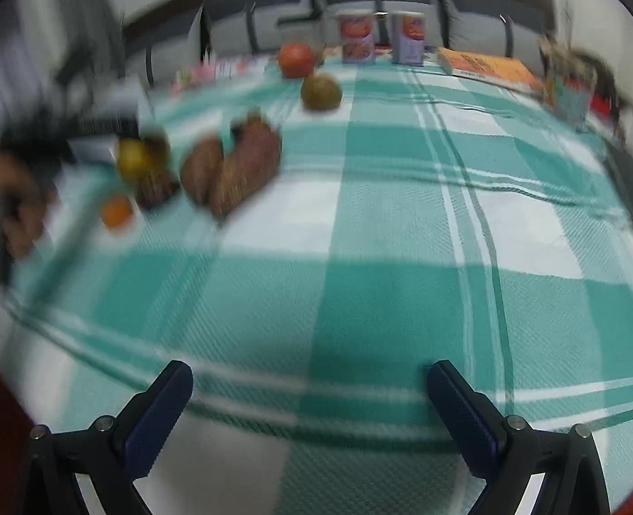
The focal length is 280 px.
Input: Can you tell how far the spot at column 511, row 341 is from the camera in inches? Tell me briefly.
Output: Around 4.4 inches.
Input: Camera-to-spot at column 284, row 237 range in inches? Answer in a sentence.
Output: That's 6.8 inches.
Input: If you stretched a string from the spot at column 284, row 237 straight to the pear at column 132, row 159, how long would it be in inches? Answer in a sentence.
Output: That's roughly 7.7 inches.
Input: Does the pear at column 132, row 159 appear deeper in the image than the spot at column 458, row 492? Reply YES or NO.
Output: YES
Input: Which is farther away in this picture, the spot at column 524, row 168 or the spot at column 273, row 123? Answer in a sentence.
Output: That's the spot at column 273, row 123.
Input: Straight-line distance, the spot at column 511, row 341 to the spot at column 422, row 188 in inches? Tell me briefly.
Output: approx 4.8 inches
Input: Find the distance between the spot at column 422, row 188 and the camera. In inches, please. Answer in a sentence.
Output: It's about 7.4 inches away.
